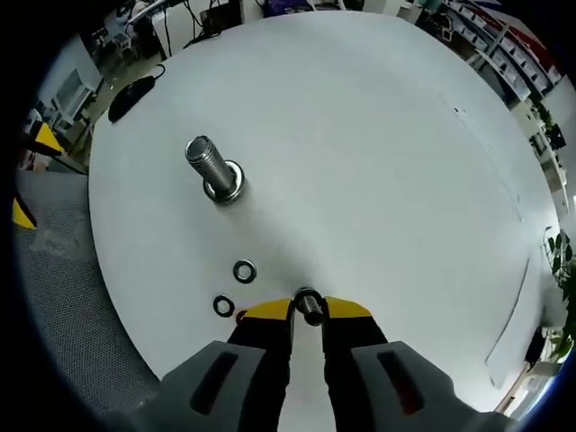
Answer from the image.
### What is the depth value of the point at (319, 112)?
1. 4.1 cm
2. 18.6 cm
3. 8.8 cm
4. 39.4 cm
2

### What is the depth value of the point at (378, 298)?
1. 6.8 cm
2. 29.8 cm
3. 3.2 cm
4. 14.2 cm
4

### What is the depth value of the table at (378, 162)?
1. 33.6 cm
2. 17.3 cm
2

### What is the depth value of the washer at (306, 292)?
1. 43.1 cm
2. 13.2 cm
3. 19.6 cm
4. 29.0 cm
2

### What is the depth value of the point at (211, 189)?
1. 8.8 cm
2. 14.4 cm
2

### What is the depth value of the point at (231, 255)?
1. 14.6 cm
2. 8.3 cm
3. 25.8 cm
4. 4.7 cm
1

